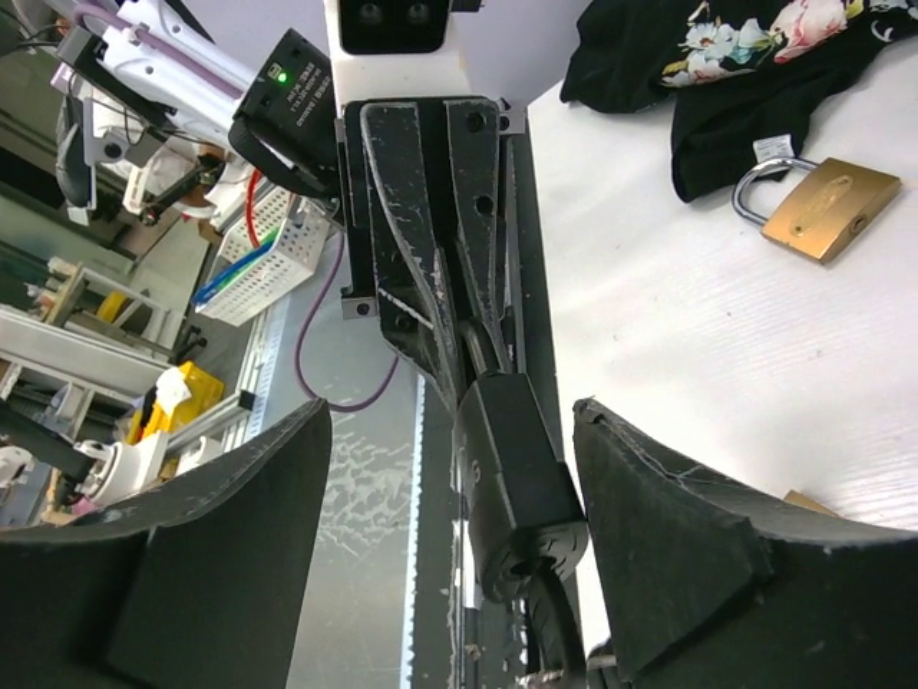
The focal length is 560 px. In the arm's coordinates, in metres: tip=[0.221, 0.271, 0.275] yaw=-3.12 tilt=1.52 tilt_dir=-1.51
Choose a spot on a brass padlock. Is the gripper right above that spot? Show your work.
Brass padlock: pixel (842, 194)
Going straight down, the gripper lands at: (473, 421)
Gap right in the image ~ 0.123 m
Gap up in the image ~ 0.216 m
Image right, in the arm's axes = (cos(yaw), sin(yaw)) = (cos(-3.12), sin(-3.12)) = (-1.000, -0.022)
Image up, in the arm's axes = (-sin(yaw), cos(yaw)) = (0.022, -1.000)
Move = gap right * image right + gap up * image up = 0.123 * (-1.000, -0.022) + 0.216 * (0.022, -1.000) = (-0.118, -0.219) m
Goal = tip + move = (0.221, 0.271) + (-0.118, -0.219) = (0.103, 0.052) m
Distance to move = sqrt((-0.118)**2 + (-0.219)**2) = 0.249 m
Lined up (within 0.02 m)? 0.249 >= 0.02, so no
